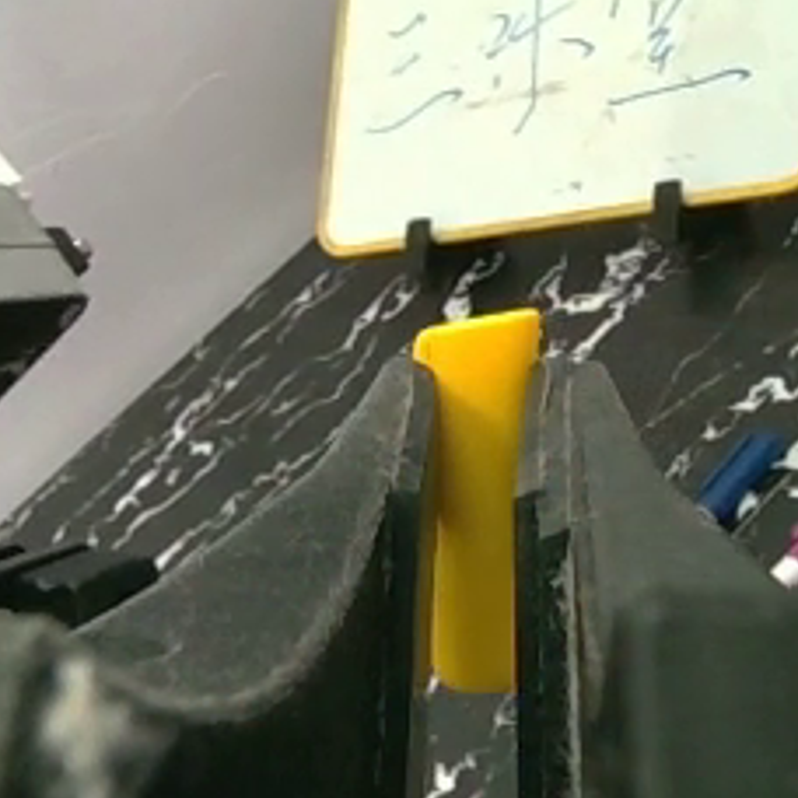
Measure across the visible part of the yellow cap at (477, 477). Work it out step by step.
Actual span ≈ 3.8 cm
Opposite edges: (477, 320), (477, 691)
Span in pixels = 691 - 320 = 371 px
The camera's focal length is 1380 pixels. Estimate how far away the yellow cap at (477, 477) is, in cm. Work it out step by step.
Depth = focal length × actual span / span in pixels = 1380 × 3.8 / 371 = 14.1 cm
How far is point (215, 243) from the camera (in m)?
0.846
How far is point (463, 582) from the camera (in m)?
0.141
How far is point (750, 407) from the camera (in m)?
0.557
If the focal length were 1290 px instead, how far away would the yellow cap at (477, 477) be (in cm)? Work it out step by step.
Depth = focal length × actual span / span in pixels = 1290 × 3.8 / 371 = 13.2 cm
